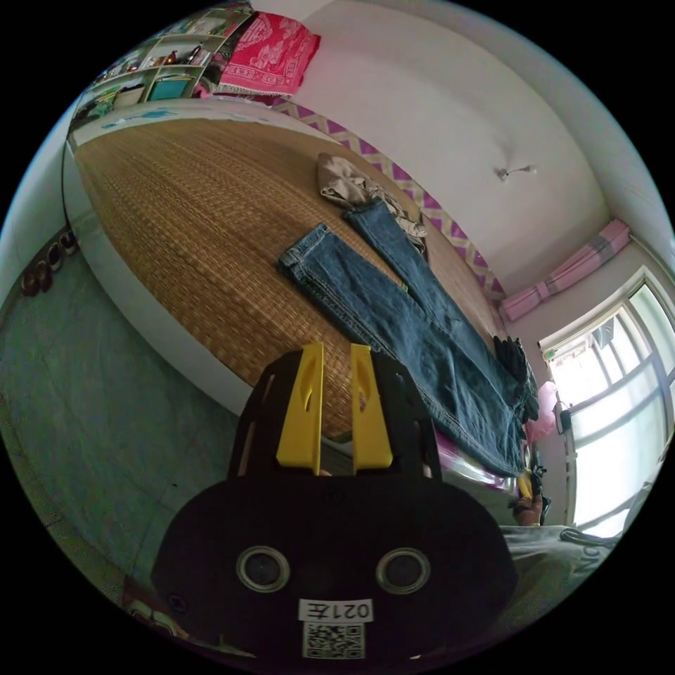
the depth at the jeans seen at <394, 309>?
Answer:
297 mm
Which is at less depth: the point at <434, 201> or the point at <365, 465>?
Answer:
the point at <365, 465>
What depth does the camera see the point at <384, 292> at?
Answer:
307 mm
